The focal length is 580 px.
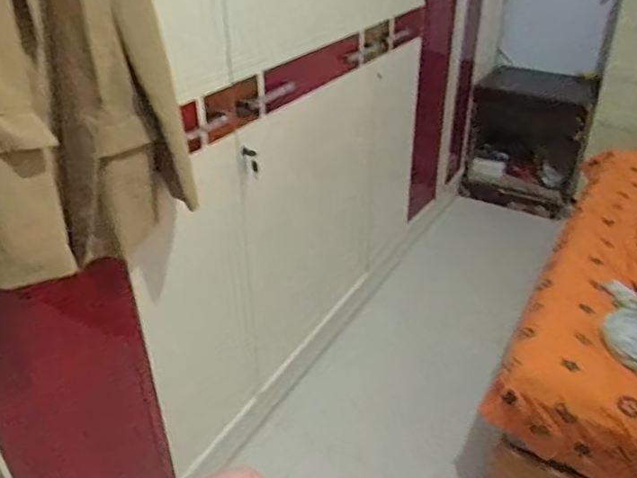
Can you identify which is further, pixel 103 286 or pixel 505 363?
pixel 505 363

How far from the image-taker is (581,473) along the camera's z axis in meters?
1.410

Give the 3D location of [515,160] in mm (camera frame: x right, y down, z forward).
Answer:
(942, -375, 2754)

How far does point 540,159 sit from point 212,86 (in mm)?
1771

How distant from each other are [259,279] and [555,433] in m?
1.225

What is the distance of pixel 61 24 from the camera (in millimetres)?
900

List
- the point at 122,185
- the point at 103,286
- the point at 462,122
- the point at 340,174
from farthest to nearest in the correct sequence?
the point at 462,122 → the point at 340,174 → the point at 103,286 → the point at 122,185

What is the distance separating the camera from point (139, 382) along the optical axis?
1.336 metres

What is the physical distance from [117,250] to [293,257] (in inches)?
48.09

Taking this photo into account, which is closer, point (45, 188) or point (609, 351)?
point (45, 188)

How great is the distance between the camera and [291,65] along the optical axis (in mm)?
1851

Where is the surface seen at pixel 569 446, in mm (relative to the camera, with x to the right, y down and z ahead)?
(619, 510, 1402)

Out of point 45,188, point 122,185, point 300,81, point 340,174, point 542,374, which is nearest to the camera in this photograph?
point 45,188

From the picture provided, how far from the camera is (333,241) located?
7.821 feet

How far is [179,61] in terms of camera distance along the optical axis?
1.333 metres

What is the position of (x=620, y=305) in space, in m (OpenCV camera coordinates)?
(0.836, 0.184, 1.579)

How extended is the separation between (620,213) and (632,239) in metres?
0.211

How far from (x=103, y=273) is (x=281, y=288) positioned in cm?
117.6

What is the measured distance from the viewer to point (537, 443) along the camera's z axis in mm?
1457

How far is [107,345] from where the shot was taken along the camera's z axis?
128.5 centimetres

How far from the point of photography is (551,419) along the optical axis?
1.403m

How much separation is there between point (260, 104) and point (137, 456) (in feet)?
2.943

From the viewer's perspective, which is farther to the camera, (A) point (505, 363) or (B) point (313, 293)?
(B) point (313, 293)
